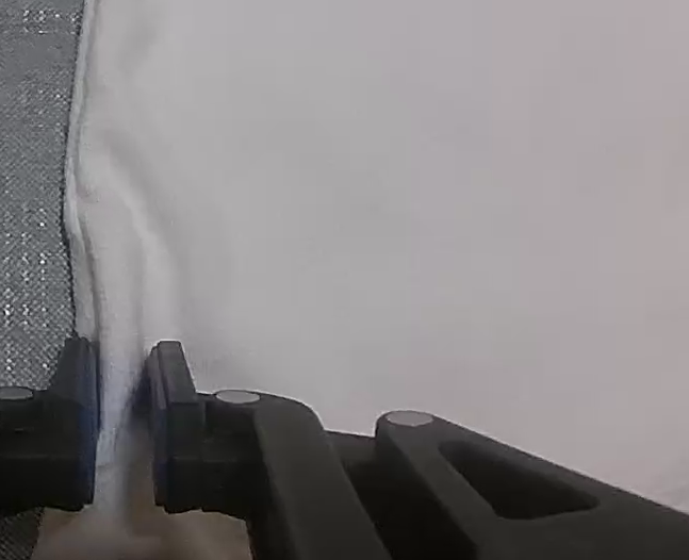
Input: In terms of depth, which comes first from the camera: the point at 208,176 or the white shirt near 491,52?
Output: the point at 208,176
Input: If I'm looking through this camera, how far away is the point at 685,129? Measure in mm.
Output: about 257 millimeters
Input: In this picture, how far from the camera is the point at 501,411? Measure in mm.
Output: about 195 millimeters
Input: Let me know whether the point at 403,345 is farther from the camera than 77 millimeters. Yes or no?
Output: yes
